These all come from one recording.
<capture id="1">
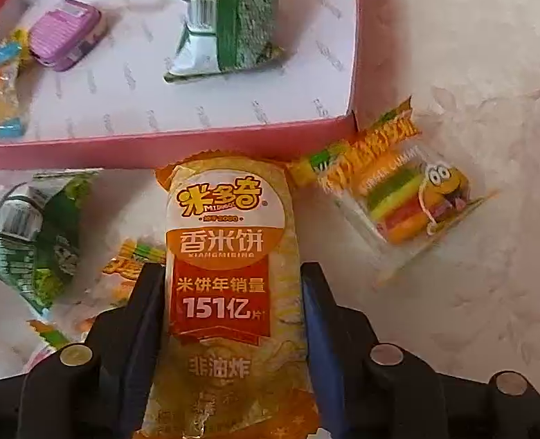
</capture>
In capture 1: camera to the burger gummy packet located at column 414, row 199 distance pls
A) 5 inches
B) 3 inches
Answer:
A
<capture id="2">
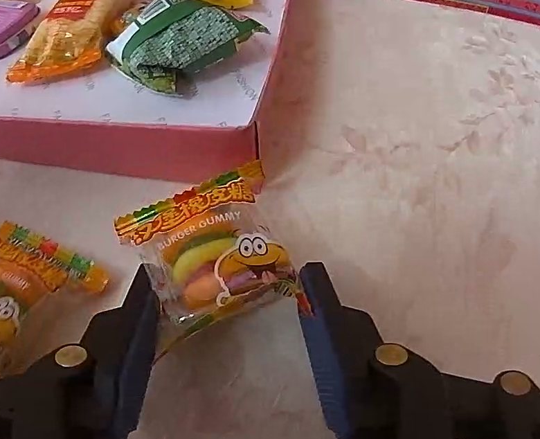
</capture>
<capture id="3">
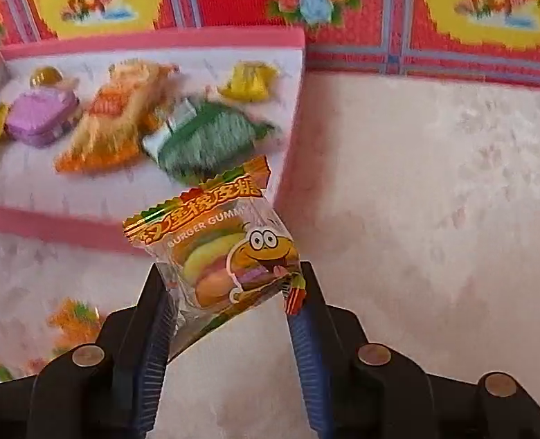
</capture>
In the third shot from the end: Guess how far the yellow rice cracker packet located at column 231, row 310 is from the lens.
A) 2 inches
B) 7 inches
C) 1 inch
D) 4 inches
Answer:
D
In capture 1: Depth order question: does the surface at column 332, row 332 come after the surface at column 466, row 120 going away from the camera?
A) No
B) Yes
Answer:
A
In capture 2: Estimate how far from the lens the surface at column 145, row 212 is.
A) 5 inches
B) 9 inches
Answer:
A
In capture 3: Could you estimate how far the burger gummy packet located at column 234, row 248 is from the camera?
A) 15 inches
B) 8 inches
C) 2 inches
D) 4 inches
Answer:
D
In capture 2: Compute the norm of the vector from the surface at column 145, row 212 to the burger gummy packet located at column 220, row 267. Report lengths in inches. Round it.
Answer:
1 inch
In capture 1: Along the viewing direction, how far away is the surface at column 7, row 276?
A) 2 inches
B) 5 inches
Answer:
B
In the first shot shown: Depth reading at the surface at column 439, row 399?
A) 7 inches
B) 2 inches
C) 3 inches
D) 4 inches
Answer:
C
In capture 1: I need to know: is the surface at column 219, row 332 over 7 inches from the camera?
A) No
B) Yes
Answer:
A
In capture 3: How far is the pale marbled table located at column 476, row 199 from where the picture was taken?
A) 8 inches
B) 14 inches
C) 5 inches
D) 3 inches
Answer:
A
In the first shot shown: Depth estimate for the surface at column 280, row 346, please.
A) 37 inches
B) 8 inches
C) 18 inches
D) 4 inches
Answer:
D
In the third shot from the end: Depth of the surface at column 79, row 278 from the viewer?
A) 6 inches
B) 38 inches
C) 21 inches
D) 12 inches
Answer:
A
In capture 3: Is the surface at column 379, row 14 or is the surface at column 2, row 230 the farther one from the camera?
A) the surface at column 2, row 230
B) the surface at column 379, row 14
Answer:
B
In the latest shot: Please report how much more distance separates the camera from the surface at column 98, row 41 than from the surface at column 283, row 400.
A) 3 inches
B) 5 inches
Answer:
B
